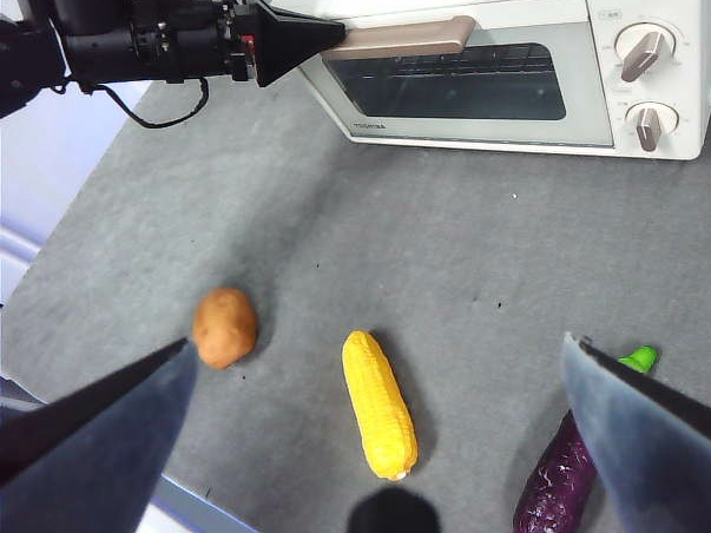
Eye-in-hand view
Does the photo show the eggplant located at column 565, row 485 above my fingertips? no
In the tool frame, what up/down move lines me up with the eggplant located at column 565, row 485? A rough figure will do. down 0.20 m
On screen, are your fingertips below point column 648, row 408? no
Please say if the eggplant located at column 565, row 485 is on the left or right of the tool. right
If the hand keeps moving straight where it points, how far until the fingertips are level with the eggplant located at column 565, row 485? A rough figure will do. ~0.16 m
